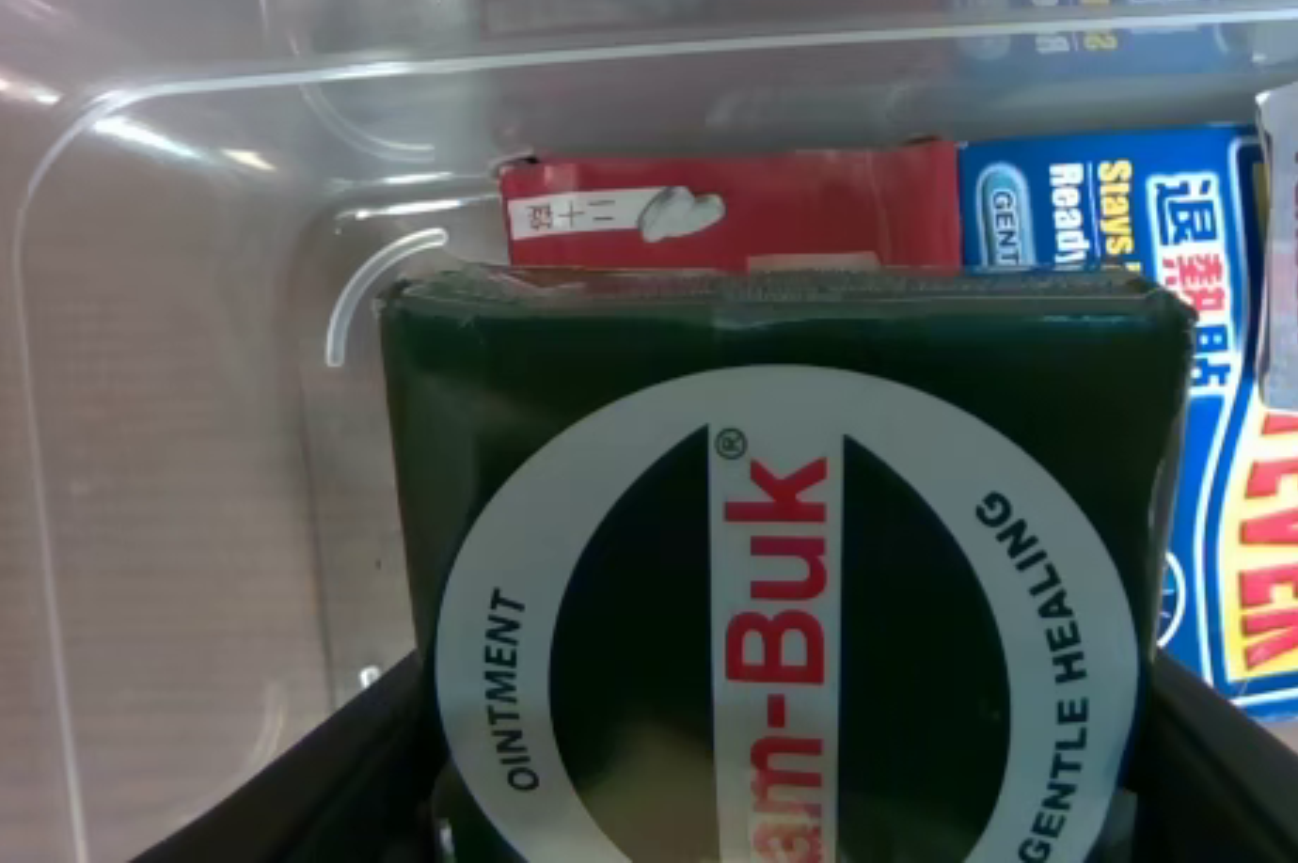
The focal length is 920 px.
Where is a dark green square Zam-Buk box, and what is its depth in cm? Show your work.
Location: (785, 492)
Edge pixels: (410, 566), (1158, 566)
Span in the image = 1158 - 410 = 748 px
Real span ≈ 5.8 cm
Distance from the camera = focal length × real span / span in the image = 920 × 5.8 / 748 = 7.1 cm
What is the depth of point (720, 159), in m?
0.135
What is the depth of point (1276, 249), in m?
0.143
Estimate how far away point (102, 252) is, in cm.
15.7
